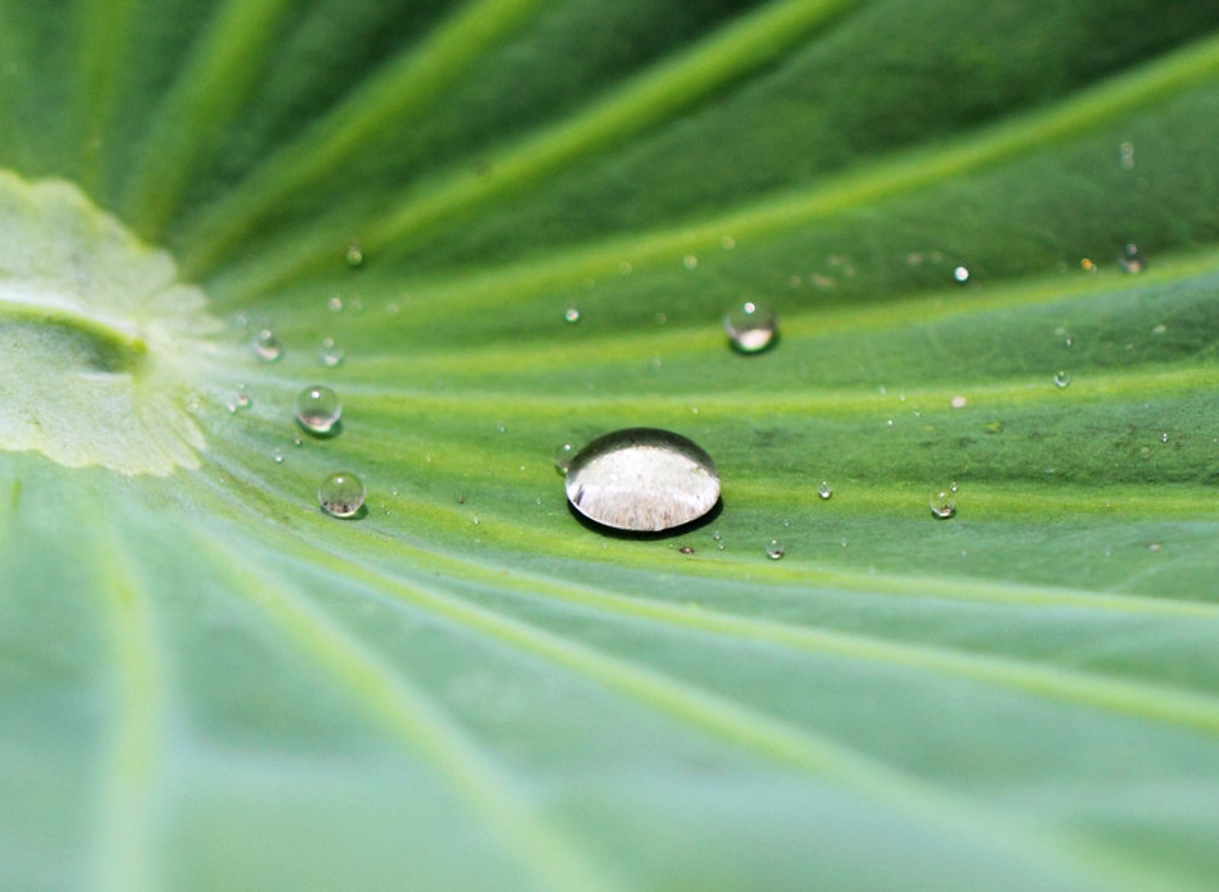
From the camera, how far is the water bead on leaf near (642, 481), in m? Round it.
That's 0.11 m.
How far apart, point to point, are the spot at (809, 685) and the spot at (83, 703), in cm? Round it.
Approximately 4 cm.
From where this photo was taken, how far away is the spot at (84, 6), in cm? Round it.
Estimated at 12 cm.
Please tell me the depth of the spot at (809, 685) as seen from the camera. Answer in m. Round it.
The camera is 0.09 m from the spot at (809, 685).
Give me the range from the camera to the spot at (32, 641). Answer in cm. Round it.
Somewhere near 9 cm.
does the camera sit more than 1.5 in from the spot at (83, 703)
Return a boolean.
true
